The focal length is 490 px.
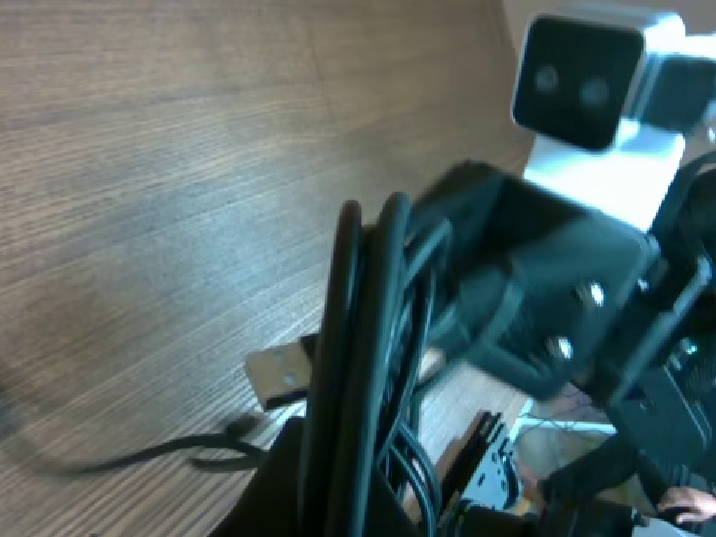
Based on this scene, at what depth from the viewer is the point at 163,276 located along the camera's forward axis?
27.6cm

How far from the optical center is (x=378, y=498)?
0.062 metres

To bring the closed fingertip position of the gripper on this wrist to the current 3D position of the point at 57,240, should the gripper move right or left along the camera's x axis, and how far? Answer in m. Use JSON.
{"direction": "left", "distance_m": 0.144}

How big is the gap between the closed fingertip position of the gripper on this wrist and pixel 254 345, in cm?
23.5

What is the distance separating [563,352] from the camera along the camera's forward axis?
6.20 inches

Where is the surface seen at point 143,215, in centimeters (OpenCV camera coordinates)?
(-12.3, -3.0, 27.1)

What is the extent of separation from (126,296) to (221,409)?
9.3cm

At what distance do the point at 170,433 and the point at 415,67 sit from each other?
42.9cm

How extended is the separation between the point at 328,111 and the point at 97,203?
21.4 cm

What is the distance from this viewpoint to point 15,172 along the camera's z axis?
0.222 metres

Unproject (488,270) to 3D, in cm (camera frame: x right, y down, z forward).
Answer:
(3.6, 0.1, 13.6)

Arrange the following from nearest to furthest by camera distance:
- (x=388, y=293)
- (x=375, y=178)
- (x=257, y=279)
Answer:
(x=388, y=293) → (x=257, y=279) → (x=375, y=178)

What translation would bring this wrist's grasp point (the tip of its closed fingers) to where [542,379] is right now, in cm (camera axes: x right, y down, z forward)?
(6.7, 0.2, 6.5)

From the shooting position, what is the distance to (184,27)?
0.305 metres

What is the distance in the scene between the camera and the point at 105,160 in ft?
0.841

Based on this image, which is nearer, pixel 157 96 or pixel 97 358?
pixel 97 358

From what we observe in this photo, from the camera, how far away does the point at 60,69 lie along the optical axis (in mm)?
243

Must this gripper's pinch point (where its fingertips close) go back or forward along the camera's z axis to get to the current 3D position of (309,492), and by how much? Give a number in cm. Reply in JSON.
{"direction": "back", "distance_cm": 3.1}

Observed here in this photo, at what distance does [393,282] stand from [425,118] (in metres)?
0.482

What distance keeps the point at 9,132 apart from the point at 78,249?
6.4cm

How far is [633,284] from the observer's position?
0.518 ft

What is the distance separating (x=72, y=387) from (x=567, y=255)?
23.0cm

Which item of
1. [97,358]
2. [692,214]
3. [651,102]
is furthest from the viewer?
[97,358]

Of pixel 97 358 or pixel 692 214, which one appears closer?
pixel 692 214

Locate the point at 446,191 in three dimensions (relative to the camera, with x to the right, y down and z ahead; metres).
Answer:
(0.031, -0.027, 0.171)

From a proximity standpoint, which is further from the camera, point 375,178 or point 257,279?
point 375,178

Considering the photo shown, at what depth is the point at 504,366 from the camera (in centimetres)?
15.6
